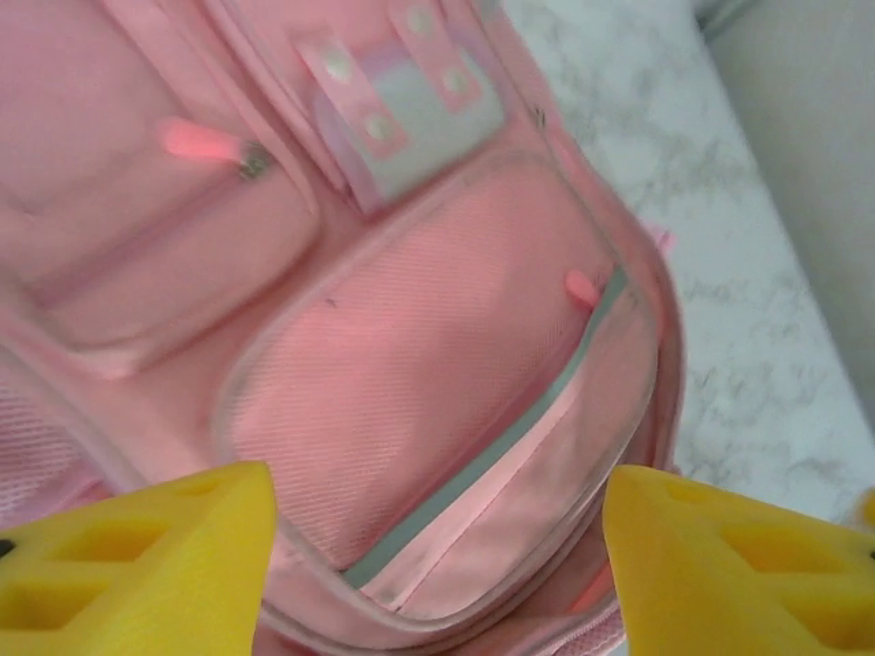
Query: How far are you from the grey-green strip at (439,502)? Measure from the fingertips.
Result: Looks like 0.123m.
Query: how much to nudge the hand left or right for the pink backpack at (315,239)
Result: Should be 0.054m left.
Query: How far in the gripper's pointing direction does the pink backpack at (315,239) lie beyond the fingertips?
Result: 0.143m along the approach axis.
